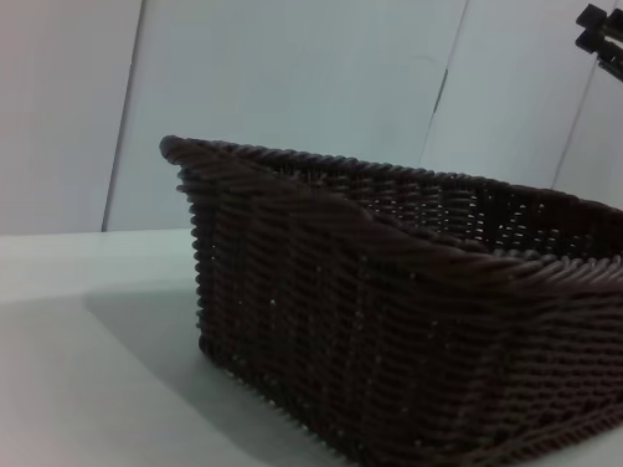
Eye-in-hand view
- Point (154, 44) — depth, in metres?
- 0.657 metres
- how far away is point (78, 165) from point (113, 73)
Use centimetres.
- 8.6 centimetres
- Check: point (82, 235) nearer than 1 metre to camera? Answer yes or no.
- yes
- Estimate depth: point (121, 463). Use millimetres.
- 374 millimetres
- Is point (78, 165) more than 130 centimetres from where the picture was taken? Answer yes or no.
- no
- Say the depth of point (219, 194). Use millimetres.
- 452 millimetres
